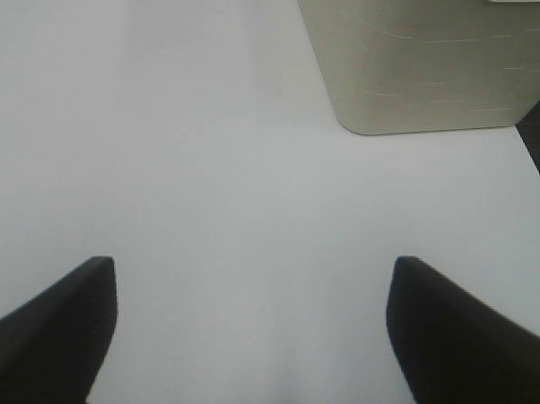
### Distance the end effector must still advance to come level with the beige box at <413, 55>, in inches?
10.7

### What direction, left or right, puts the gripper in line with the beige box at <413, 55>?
right

